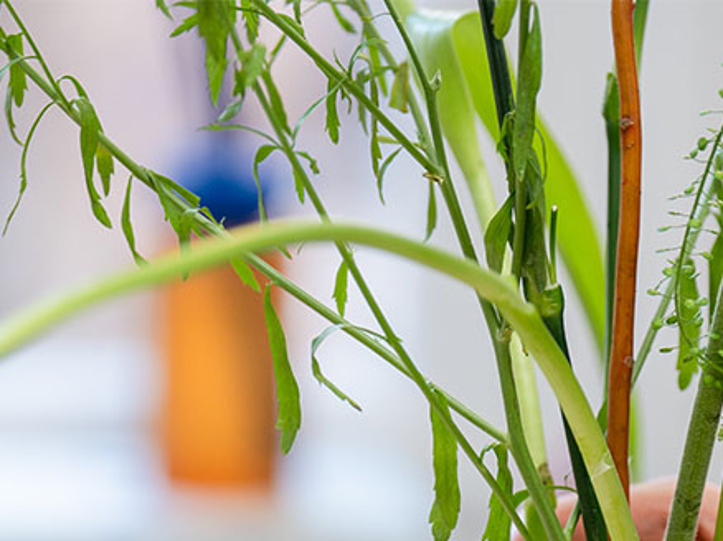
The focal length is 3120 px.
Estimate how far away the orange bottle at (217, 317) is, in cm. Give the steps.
Edge pixels: (217, 140), (217, 493)
Actual size: about 23.7 cm
Size in pixels = 493 - 140 = 353 px
Depth = focal length * actual size / size in pixels = 3120 * 23.7 / 353 = 209.5 cm
